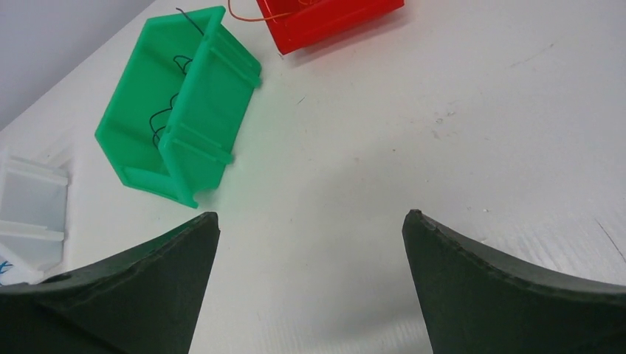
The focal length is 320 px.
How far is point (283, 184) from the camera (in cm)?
29.3
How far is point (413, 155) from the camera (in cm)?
24.5
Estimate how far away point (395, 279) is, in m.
0.22
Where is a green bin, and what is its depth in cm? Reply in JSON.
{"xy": [168, 150], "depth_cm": 26.4}
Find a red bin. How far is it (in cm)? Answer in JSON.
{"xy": [316, 21], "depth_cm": 28.5}
